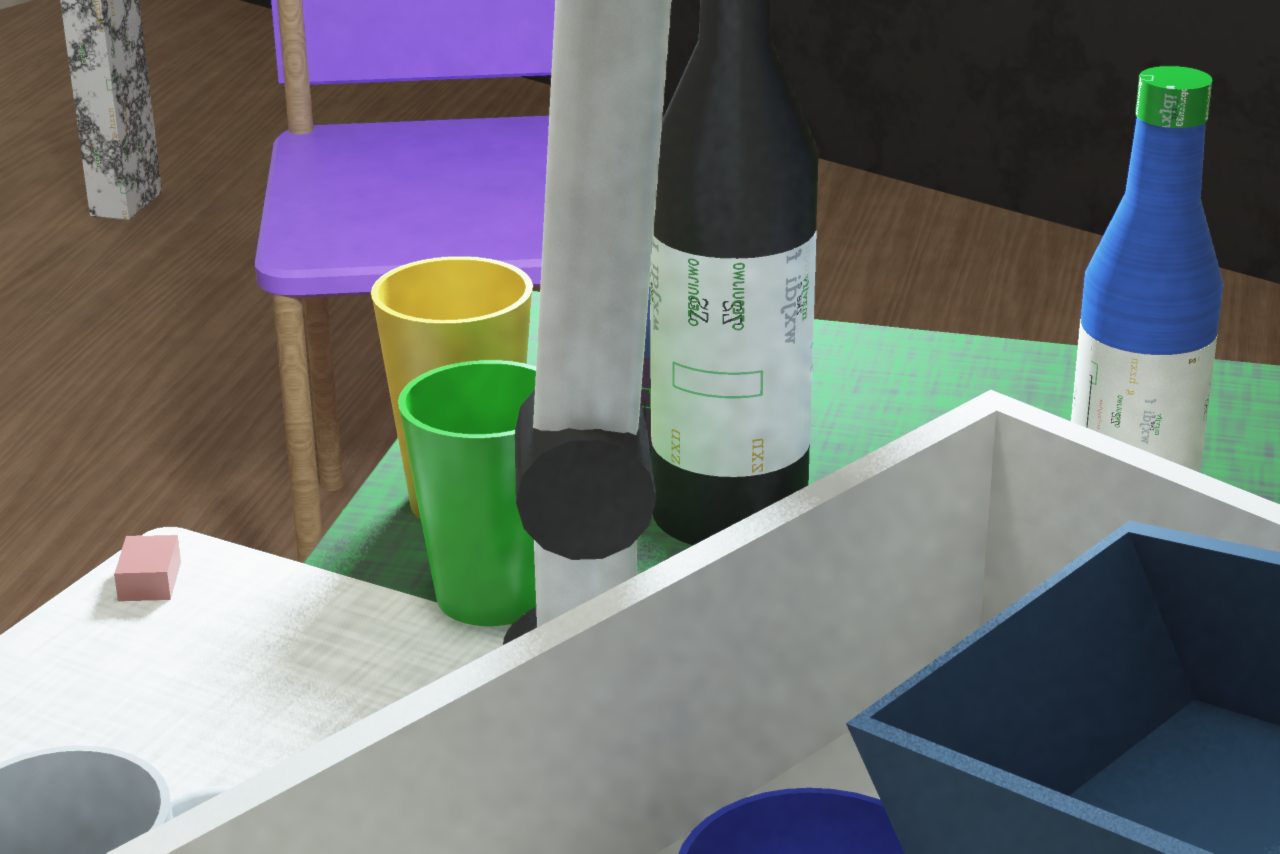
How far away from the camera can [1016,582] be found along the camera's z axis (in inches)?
36.28

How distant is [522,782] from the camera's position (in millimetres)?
758

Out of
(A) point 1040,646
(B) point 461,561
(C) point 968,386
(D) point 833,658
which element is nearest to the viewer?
(A) point 1040,646

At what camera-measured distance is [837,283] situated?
3.194m

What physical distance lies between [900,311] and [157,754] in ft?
7.562

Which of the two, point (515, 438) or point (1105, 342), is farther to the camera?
point (1105, 342)

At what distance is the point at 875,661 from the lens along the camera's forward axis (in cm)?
89.5

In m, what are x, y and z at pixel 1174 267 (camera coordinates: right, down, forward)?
(0.230, -0.069, 0.938)

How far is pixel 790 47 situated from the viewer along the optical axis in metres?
3.597

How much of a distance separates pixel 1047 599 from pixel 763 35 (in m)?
0.314

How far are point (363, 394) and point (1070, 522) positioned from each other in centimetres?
207.9

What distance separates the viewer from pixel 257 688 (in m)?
0.934

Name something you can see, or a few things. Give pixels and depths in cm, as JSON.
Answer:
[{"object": "block", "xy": [147, 568], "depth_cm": 99.3}, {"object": "bottle", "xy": [1154, 285], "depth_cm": 94.0}]

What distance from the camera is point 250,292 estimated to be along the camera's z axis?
3.187 metres

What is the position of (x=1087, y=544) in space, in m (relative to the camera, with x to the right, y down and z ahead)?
(0.182, 0.048, 0.886)

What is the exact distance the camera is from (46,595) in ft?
8.071

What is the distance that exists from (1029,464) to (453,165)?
5.048ft

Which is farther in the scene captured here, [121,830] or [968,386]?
[968,386]
